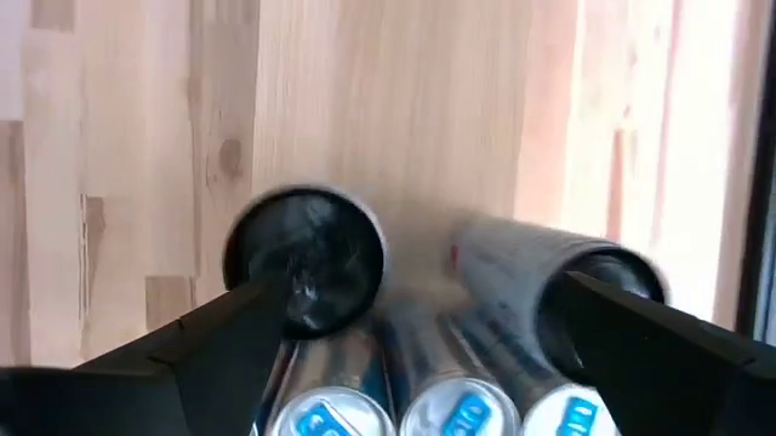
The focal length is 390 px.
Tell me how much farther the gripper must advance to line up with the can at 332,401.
roughly 2.9 cm

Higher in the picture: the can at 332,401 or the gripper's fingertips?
the gripper's fingertips

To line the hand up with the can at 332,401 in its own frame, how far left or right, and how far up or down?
3.6 cm to the left, 7.3 cm down

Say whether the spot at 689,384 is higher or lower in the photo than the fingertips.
lower

